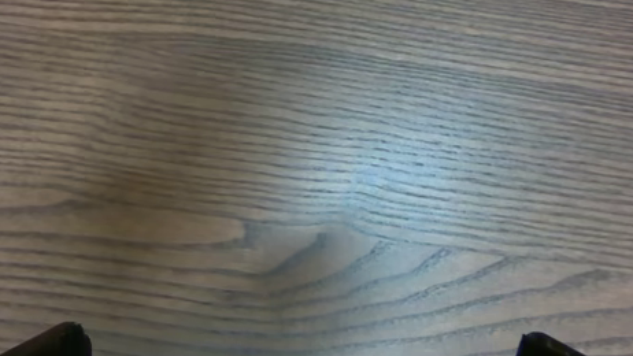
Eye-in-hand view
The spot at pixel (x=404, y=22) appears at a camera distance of 22.5 cm.
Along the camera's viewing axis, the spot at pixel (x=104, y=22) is 21.3 cm out.
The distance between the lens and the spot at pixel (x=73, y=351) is 8.7 cm.
